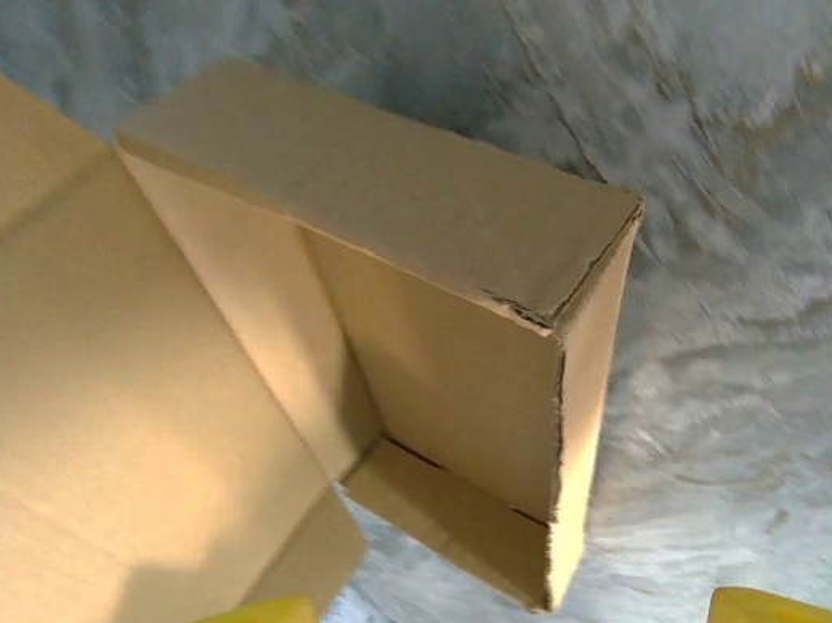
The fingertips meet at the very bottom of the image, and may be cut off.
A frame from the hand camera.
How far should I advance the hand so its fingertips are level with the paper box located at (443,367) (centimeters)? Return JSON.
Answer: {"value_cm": 22.0}
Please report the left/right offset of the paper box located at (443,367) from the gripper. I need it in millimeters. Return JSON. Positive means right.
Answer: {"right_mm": -32}
